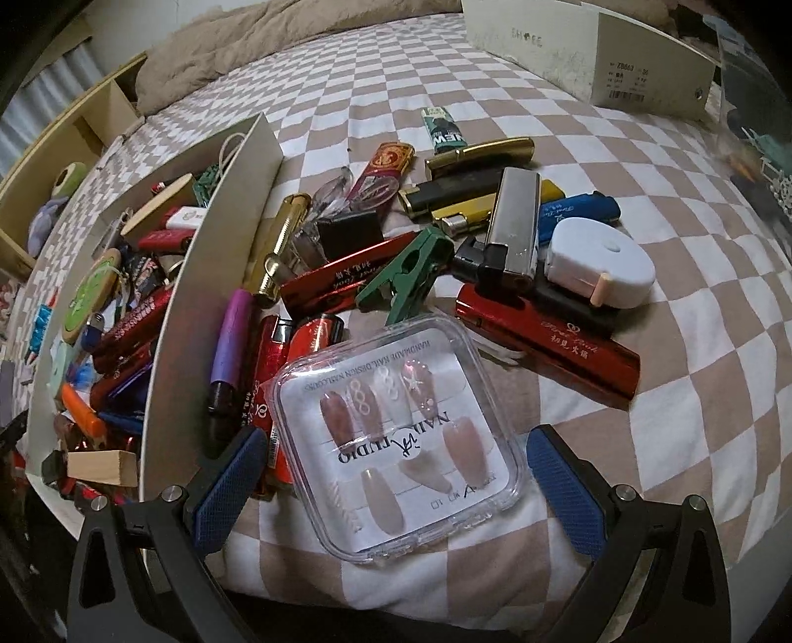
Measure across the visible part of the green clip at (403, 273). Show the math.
Actual size ≈ 2.0 cm
Opposite edges: (391, 260), (426, 296)
Size in the image = √((426 - 391)² + (296 - 260)²) = 50 px
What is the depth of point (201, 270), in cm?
12.1
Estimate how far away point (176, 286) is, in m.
0.104
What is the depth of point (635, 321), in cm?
10.4
